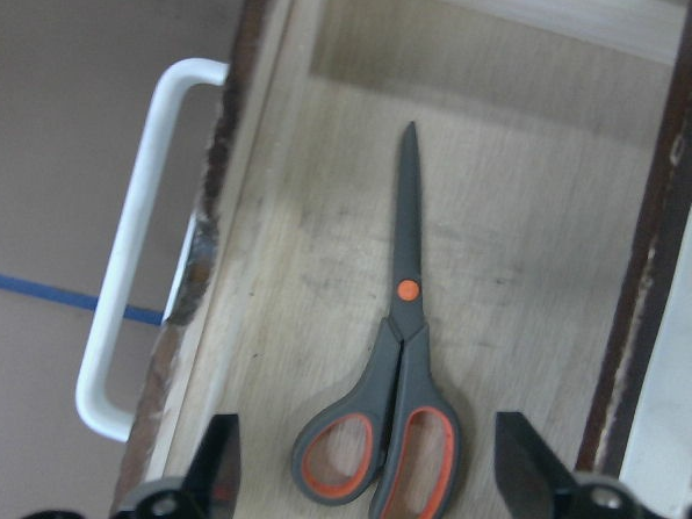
What about the scissors at x=394, y=399, within 14 cm of the jaw tips? (Y/N)
Y
